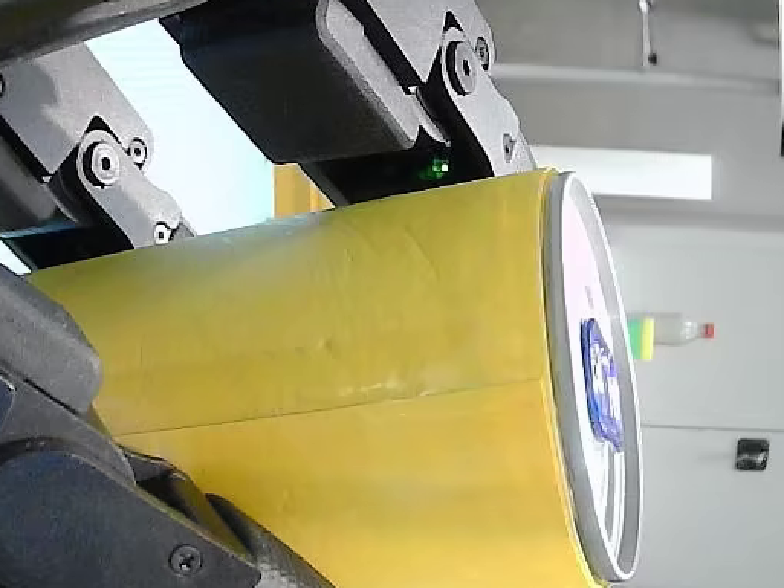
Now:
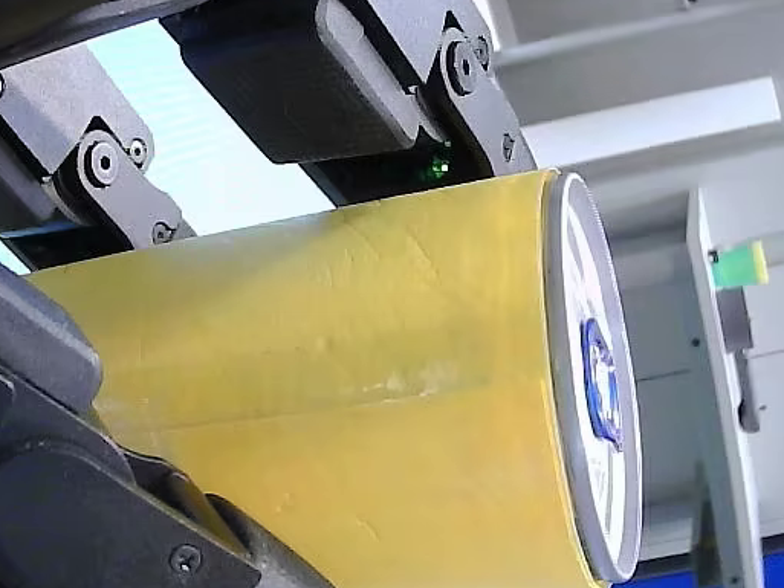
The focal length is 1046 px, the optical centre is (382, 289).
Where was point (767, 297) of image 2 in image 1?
[651, 374]
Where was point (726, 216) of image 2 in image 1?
[628, 280]
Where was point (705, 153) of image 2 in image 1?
[623, 214]
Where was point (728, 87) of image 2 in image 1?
[664, 155]
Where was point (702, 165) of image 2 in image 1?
[617, 226]
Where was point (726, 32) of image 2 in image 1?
[677, 102]
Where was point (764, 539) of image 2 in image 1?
out of view
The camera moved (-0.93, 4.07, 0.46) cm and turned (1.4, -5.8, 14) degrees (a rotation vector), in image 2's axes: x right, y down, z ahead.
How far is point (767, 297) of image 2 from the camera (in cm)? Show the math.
Same point in image 1: (651, 374)
Lens distortion: too large to triangulate
Estimated depth ≈ 230.8 cm
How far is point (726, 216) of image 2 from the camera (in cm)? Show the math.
Same point in image 1: (628, 280)
Lens distortion: too large to triangulate
Estimated depth ≈ 231.5 cm
